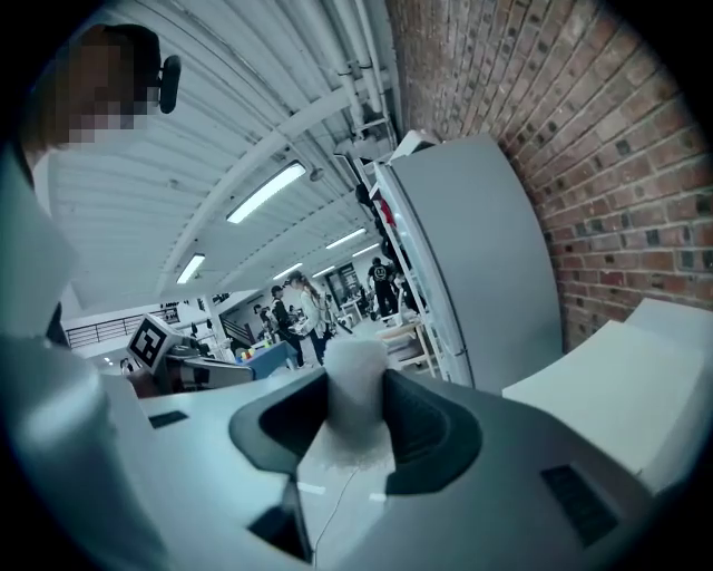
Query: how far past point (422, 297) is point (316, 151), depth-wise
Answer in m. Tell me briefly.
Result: About 0.710m further away.
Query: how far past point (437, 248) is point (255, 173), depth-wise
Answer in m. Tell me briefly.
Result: About 1.139m further away.
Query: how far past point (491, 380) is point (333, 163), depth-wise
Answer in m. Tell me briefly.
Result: About 1.652m further away.
